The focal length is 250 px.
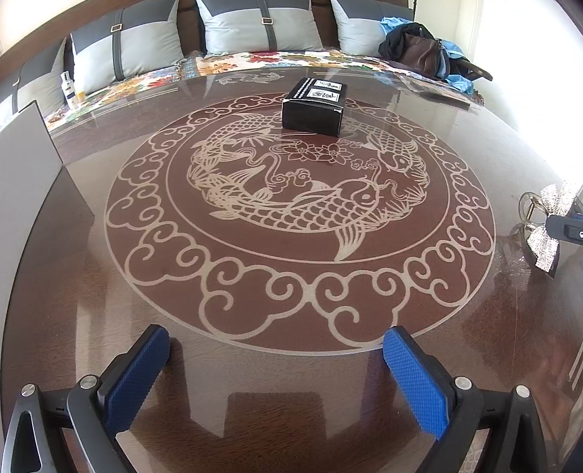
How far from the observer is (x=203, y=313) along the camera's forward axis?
117 mm

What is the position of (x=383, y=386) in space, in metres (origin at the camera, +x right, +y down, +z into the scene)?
(0.044, 0.068, 0.097)

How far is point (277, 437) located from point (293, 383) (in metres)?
0.03

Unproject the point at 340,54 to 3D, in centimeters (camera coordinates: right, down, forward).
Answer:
(25.2, -88.7, 98.0)

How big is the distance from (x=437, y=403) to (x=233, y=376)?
84mm

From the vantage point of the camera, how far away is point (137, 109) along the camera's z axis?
30.7cm

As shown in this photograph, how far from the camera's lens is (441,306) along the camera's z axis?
12.5 cm

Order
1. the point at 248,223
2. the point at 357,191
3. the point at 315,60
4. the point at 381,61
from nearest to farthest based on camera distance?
the point at 248,223 < the point at 357,191 < the point at 315,60 < the point at 381,61

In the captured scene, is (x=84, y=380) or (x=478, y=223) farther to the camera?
(x=478, y=223)

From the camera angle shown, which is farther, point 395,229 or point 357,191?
point 357,191

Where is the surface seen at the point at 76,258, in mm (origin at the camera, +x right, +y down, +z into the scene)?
(-150, 12, 131)

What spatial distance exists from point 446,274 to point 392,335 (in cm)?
6.8

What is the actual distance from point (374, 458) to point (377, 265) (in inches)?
4.10

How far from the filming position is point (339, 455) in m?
0.08

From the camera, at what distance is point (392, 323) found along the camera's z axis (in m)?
0.12

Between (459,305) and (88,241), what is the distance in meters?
0.25

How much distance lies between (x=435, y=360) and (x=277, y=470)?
7.9cm

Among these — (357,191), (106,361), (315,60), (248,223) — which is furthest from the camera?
(315,60)

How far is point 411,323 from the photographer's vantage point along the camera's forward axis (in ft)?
0.39

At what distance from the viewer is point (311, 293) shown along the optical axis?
12.8 centimetres

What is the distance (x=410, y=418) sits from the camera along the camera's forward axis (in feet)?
0.28

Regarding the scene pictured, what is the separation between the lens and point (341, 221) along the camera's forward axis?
16.1cm

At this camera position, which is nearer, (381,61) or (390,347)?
(390,347)
